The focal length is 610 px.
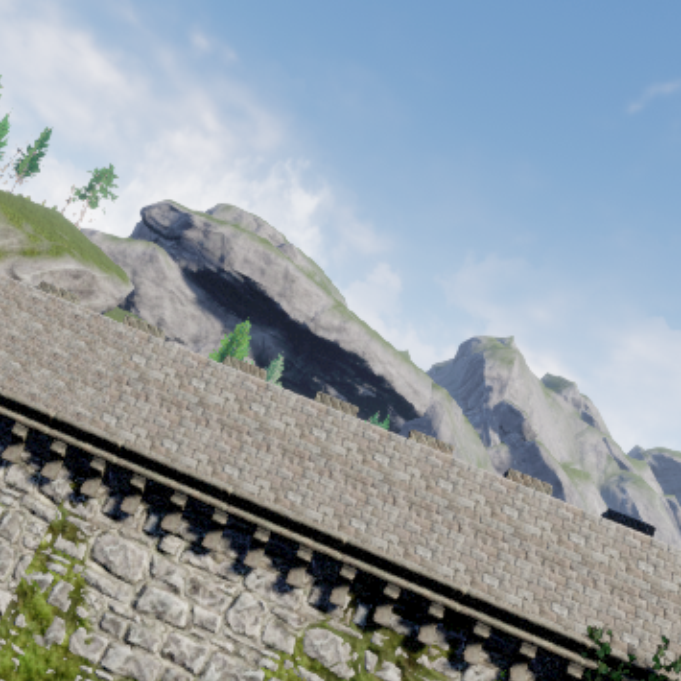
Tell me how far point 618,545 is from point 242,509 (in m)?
8.18

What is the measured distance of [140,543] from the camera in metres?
13.6

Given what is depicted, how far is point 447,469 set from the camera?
46.0 ft

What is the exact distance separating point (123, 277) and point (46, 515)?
2153 inches

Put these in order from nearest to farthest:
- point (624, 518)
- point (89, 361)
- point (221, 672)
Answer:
point (221, 672), point (89, 361), point (624, 518)

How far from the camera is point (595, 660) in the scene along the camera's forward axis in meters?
13.4

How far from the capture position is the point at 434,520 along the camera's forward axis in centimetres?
1373

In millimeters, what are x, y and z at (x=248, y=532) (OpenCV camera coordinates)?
(-2117, 4252, 13839)

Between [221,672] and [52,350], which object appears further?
[52,350]

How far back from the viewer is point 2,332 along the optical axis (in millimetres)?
14061

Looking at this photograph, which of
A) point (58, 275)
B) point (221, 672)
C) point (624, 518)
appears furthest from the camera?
point (58, 275)

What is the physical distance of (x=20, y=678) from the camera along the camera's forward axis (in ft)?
41.9

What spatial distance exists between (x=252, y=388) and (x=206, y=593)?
453 centimetres

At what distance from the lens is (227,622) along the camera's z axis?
13.3 meters

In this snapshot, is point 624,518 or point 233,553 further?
point 624,518

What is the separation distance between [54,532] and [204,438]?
12.8 feet

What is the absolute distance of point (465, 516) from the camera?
1380cm

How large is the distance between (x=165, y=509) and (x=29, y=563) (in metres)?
3.11

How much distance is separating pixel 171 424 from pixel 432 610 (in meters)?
6.90

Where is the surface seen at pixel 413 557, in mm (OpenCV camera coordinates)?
(1494, 4600, 13501)

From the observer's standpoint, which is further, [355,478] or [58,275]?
[58,275]

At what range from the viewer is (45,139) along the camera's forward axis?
2994 inches

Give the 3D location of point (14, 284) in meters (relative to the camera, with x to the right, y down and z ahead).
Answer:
(-7.96, -1.37, 14.38)
